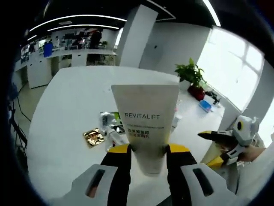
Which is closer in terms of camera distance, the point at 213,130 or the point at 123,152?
the point at 123,152

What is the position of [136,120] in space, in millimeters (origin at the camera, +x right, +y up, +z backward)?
(-9, -13, -80)

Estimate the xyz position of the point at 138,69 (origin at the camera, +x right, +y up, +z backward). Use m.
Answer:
(-0.104, 0.482, -1.132)

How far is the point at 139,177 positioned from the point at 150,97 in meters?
0.25

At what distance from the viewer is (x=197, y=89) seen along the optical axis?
3.076 feet

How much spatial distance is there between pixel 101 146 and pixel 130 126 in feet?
0.77

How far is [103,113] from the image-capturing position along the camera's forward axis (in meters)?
0.36

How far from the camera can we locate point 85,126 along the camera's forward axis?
0.28 m

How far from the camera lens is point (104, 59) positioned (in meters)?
3.17

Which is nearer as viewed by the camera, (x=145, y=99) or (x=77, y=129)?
(x=145, y=99)

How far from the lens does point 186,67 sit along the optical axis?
90.7cm

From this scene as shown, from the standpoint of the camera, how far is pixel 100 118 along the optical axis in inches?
13.20

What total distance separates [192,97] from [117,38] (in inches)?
217.72

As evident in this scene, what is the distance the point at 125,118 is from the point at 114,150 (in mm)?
41

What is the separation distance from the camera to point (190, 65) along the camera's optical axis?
2.906ft

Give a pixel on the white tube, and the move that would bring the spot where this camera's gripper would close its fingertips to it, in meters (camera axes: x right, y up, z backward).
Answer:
(145, 124), offset (0.002, 0.033, 0.043)

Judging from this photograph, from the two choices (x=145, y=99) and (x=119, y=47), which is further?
(x=119, y=47)

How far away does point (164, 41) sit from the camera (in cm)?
245.0
